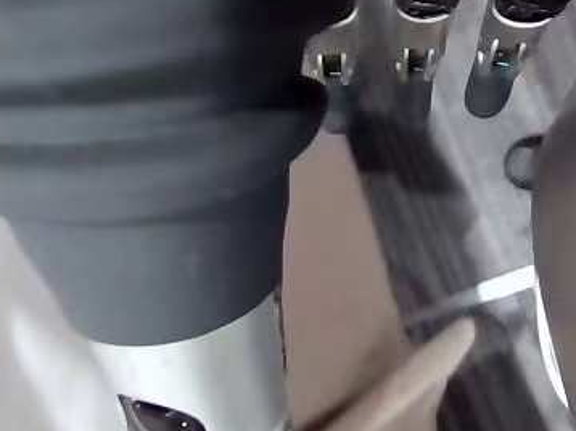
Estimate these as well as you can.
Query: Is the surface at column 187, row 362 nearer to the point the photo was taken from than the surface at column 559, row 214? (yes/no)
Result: yes
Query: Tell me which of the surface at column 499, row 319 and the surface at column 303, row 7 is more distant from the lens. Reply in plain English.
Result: It's the surface at column 499, row 319.
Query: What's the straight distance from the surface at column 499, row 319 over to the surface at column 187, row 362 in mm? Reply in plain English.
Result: Somewhere around 619 millimeters.
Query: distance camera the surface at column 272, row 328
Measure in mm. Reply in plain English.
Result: Its depth is about 72 millimeters.
